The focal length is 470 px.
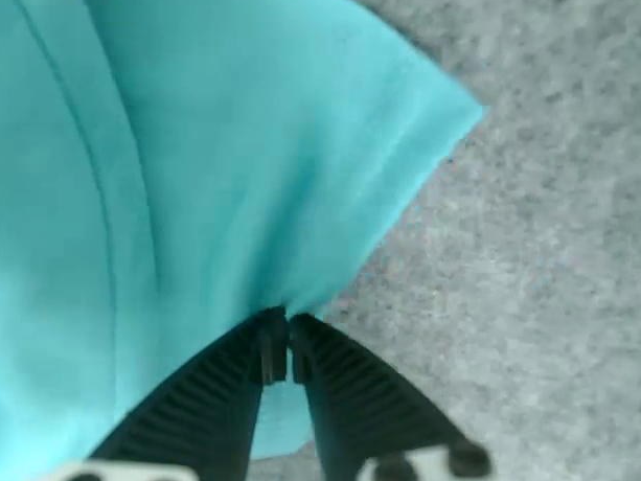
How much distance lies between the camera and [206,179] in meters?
0.11

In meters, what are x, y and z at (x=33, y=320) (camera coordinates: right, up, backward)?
(-0.075, -0.021, -0.123)

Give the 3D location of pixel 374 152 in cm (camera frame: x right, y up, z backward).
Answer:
(1.3, 2.1, -11.0)

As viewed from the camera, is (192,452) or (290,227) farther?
(290,227)

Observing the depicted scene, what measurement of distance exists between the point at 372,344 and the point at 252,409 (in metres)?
0.04

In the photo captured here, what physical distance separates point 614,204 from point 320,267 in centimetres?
7.5

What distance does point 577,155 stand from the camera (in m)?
0.11

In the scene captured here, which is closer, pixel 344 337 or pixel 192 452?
pixel 192 452

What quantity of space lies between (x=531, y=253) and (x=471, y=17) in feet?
0.20

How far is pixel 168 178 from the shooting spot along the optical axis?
113 millimetres

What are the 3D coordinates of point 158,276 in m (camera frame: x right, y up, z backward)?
(-0.043, -0.009, -0.124)

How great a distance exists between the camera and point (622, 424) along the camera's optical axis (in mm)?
147

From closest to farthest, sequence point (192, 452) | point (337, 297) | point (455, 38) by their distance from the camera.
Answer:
point (192, 452)
point (455, 38)
point (337, 297)

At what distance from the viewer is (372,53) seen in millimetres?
101

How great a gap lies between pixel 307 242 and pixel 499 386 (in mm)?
74

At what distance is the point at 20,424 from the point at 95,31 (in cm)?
11.3

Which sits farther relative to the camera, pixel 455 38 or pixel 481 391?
pixel 481 391

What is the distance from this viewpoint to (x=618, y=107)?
11.0 centimetres

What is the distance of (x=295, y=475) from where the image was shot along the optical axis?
0.506 feet

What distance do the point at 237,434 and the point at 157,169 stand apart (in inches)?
2.46

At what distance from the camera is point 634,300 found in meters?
0.13

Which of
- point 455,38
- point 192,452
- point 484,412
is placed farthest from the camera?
point 484,412

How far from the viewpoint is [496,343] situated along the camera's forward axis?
136mm
